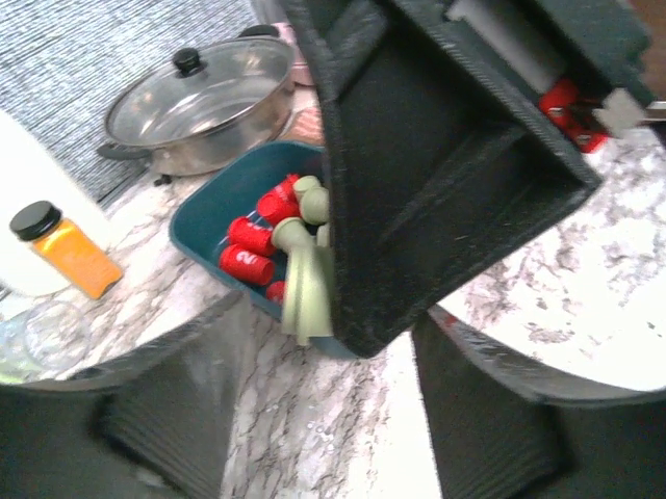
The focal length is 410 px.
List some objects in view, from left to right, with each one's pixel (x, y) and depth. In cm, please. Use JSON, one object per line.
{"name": "white paper towel roll", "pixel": [30, 174], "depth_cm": 40.0}
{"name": "clear glass", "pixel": [48, 339], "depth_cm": 40.9}
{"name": "orange spice bottle", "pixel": [55, 238], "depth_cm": 38.0}
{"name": "steel pot with lid", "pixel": [196, 113], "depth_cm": 63.2}
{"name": "teal plastic bin", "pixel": [199, 227], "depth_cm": 41.3}
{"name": "red plastic cup", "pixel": [238, 262], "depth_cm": 37.5}
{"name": "red plastic cup", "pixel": [242, 232], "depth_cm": 40.0}
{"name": "red plastic cup", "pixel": [273, 208], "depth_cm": 39.5}
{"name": "red plastic cup", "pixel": [276, 291], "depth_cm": 34.7}
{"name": "red plastic cup", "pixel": [284, 189], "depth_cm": 42.8}
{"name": "light green plastic cup", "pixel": [288, 234], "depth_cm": 38.3}
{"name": "light green plastic cup", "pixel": [305, 183], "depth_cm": 40.8}

